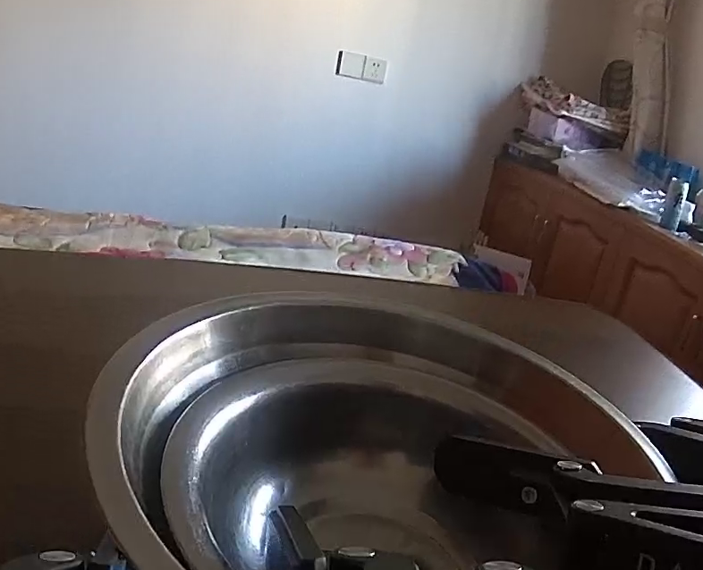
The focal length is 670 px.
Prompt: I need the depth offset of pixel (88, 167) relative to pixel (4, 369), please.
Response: Looks like 168 cm.

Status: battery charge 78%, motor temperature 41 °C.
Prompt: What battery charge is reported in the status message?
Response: 78%

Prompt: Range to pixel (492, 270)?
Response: Maybe 158 cm.

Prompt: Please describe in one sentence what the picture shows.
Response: Two shiny metal bowls, one inside the other, rest on a dark table with black gripper parts in the foreground, while a floral fabric, a pale wall with an outlet, and a cluttered wooden cabinet appear behind.

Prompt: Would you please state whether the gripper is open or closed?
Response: It appears open.

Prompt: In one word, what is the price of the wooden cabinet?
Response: Unknown

